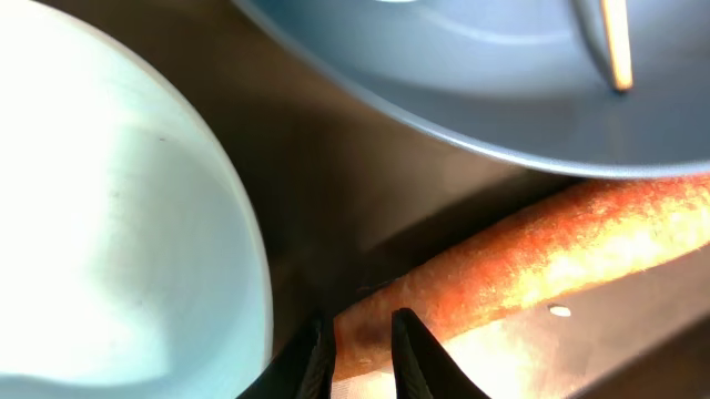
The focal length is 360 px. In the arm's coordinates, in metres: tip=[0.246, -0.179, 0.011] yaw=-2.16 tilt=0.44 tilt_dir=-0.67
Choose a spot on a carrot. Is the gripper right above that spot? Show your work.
Carrot: pixel (612, 227)
Going straight down, the gripper lands at: (353, 320)
Offset right in the picture ≈ 0.066 m
Offset up in the picture ≈ 0.027 m
Picture right, in the arm's axes = (cos(yaw), sin(yaw)) = (cos(-2.16), sin(-2.16)) = (-0.556, -0.831)
Picture up, in the arm's axes = (-sin(yaw), cos(yaw)) = (0.831, -0.556)
Move = offset right × picture right + offset up × picture up = 0.066 × (-0.556, -0.831) + 0.027 × (0.831, -0.556) = (-0.014, -0.070) m
New position = tip + move = (0.246, -0.179) + (-0.014, -0.070) = (0.232, -0.249) m
Length of the move = √((-0.014)² + (-0.070)²) = 0.071 m
Lined up (within 0.02 m)? 0.071 ≥ 0.02, so no
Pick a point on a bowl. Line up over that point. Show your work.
Bowl: pixel (137, 288)
Going straight down, the gripper lands at: (353, 320)
Offset right in the picture ≈ -0.063 m
Offset up in the picture ≈ 0.006 m
Picture right, in the arm's axes = (cos(yaw), sin(yaw)) = (cos(-2.16), sin(-2.16)) = (-0.556, -0.831)
Picture up, in the arm's axes = (-sin(yaw), cos(yaw)) = (0.831, -0.556)
Move = offset right × picture right + offset up × picture up = -0.063 × (-0.556, -0.831) + 0.006 × (0.831, -0.556) = (0.040, 0.049) m
New position = tip + move = (0.246, -0.179) + (0.040, 0.049) = (0.286, -0.130) m
Length of the move = √(0.040² + 0.049²) = 0.063 m
Lined up before the move (within 0.02 m)? 0.063 ≥ 0.02, so no
